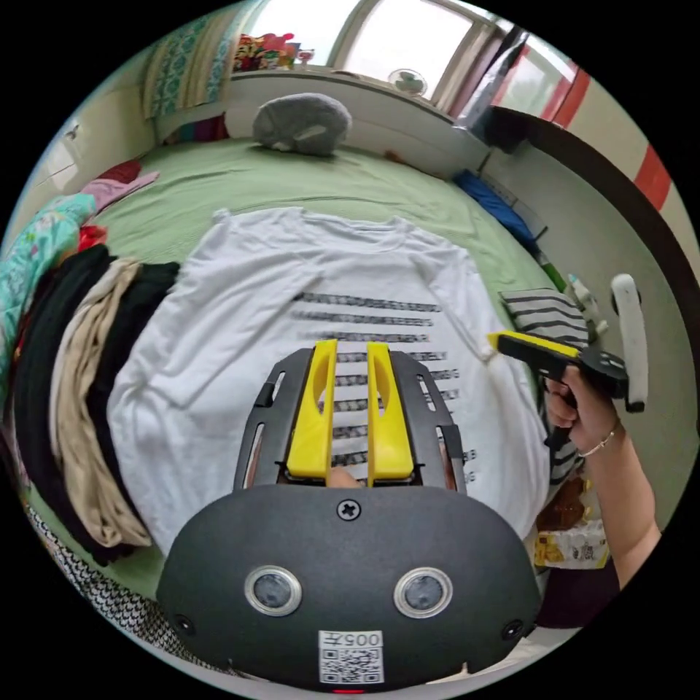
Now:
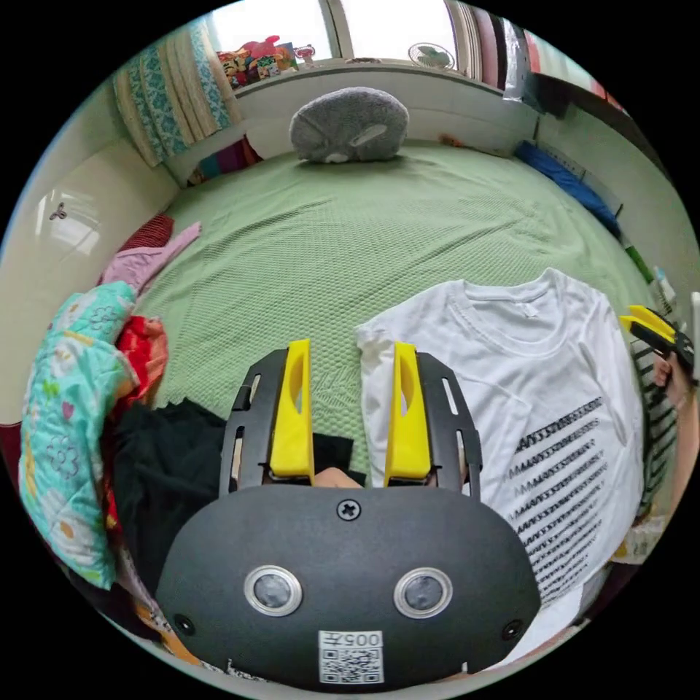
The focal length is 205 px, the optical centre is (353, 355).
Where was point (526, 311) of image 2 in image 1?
[353, 232]
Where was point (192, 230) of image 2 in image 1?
[151, 175]
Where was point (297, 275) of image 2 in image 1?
[201, 202]
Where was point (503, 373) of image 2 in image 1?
[303, 251]
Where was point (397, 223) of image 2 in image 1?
[286, 185]
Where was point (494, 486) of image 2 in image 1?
[266, 319]
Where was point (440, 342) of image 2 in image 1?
[263, 231]
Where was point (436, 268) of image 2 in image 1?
[291, 205]
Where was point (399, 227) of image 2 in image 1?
[286, 187]
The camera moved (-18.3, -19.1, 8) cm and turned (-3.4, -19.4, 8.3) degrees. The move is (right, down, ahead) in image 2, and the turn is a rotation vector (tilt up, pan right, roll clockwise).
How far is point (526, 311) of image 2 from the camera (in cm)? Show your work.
Match in image 1: (353, 232)
Lens distortion: too large to triangulate
Estimated depth ≈ 23.9 cm
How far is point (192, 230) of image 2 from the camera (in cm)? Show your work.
Match in image 1: (151, 175)
Lens distortion: too large to triangulate
Estimated depth ≈ 45.9 cm
